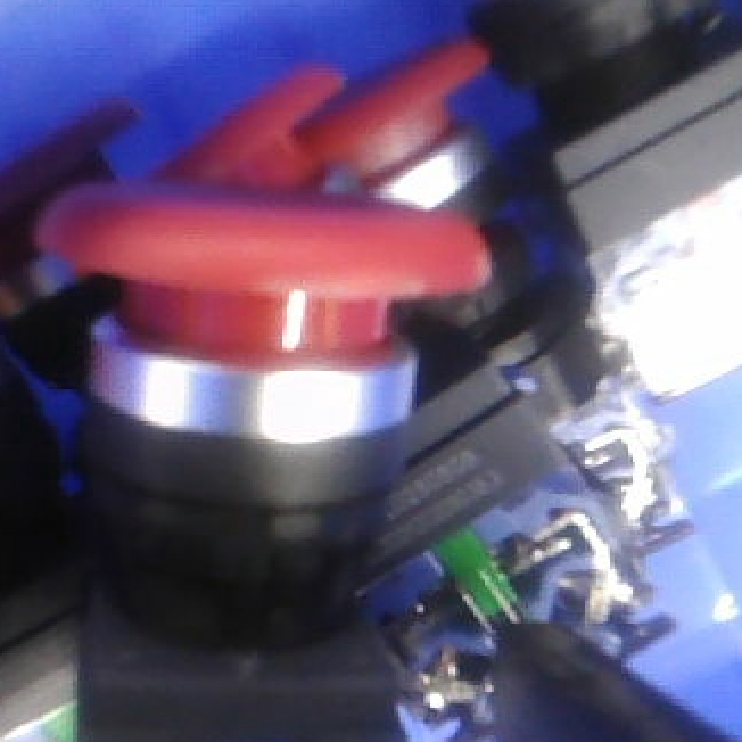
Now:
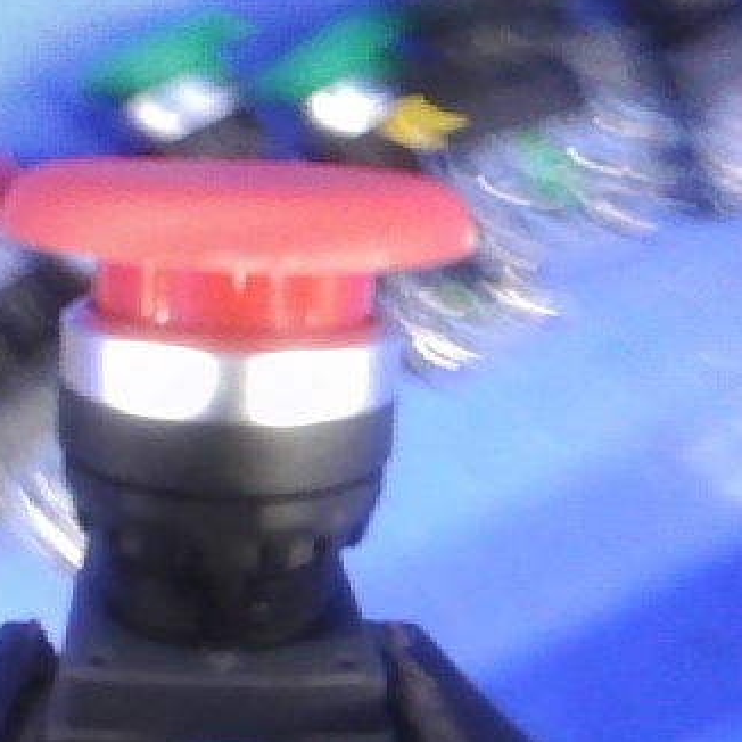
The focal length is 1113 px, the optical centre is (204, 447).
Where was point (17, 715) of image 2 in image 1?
on the gripper
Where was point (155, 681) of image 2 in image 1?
moved
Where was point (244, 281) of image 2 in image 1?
moved
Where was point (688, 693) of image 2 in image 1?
out of view
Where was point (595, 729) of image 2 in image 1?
out of view
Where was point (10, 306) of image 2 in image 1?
hidden
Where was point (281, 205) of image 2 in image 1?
moved
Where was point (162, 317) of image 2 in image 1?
moved
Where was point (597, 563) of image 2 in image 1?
out of view
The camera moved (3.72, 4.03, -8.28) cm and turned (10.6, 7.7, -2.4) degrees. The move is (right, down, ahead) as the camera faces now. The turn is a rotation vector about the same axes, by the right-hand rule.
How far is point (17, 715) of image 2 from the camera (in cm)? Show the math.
Same point in image 1: it moves with the camera, so can't triangulate
Depth ≈ 9.6 cm
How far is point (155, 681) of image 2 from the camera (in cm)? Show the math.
Same point in image 1: it moved, so can't triangulate
Depth ≈ 9.5 cm
